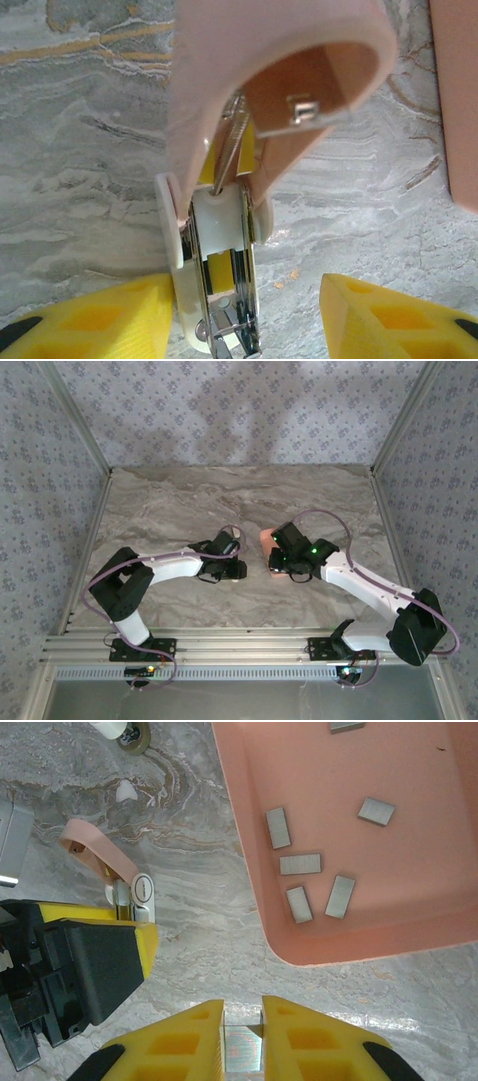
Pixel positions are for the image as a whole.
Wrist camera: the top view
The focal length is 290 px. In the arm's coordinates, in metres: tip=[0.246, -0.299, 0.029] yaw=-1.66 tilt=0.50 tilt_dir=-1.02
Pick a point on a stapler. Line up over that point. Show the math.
Stapler: at (216, 246)
Where the gripper would land: (246, 290)
Gap right in the image ≈ -0.012 m
Gap up in the image ≈ 0.019 m
Image right, in the arm's axes = (cos(yaw), sin(yaw)) = (cos(-1.66), sin(-1.66)) = (-0.089, -0.996)
Image up, in the arm's axes = (-sin(yaw), cos(yaw)) = (0.996, -0.089)
Move = gap right × image right + gap up × image up = -0.012 × (-0.089, -0.996) + 0.019 × (0.996, -0.089) = (0.020, 0.010) m
Goal = tip + move = (0.246, -0.299) + (0.020, 0.010) = (0.266, -0.289) m
Distance to move = √(0.020² + 0.010²) = 0.022 m
Lined up before the move (within 0.02 m)? 0.022 ≥ 0.02, so no
